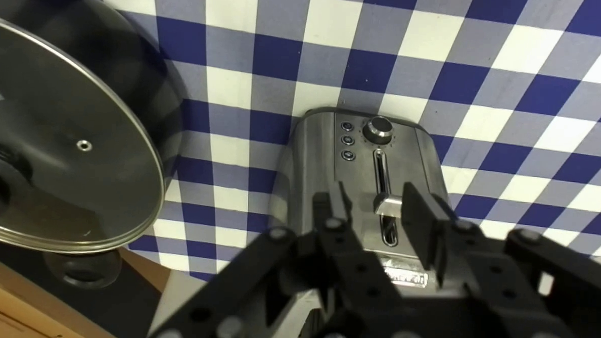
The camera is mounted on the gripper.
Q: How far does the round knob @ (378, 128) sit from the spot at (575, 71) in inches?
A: 7.6in.
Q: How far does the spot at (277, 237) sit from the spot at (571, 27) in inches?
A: 13.4in.
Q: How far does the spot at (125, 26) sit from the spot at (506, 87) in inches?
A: 13.8in.
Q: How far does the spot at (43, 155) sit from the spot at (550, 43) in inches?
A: 16.9in.
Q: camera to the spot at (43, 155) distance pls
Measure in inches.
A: 11.2in.
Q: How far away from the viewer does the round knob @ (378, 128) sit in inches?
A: 13.1in.
